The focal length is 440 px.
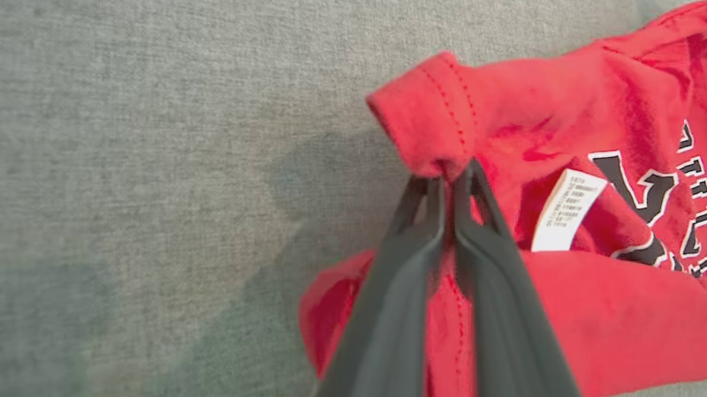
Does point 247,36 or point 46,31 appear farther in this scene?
point 247,36

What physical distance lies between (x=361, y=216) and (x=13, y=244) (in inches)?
3.40

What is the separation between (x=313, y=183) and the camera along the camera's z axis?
139mm

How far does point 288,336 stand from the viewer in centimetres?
13.3

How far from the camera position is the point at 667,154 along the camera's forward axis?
0.676ft

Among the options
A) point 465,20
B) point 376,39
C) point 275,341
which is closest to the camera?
point 275,341

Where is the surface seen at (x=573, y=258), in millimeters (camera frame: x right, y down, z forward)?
(88, 25, 163)

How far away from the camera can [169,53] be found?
0.411ft

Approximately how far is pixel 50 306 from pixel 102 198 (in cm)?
2.6

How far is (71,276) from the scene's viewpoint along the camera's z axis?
0.112 metres

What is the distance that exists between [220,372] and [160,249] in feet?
0.118

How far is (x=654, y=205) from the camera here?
222 mm

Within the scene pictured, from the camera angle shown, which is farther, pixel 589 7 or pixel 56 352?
pixel 589 7

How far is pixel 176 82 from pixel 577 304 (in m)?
0.156

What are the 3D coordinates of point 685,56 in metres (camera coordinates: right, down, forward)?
(0.190, -0.080, 0.210)

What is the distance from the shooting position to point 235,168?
0.426 feet

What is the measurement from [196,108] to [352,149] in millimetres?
48

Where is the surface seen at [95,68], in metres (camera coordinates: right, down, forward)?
(-0.065, -0.034, 0.117)

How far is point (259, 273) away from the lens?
5.14 inches

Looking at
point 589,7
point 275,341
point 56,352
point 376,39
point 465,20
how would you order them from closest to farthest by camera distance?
point 56,352 < point 275,341 < point 376,39 < point 465,20 < point 589,7

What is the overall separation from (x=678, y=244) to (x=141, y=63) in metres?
0.287

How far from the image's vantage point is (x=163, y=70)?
12.4cm

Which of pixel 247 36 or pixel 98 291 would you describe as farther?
pixel 247 36
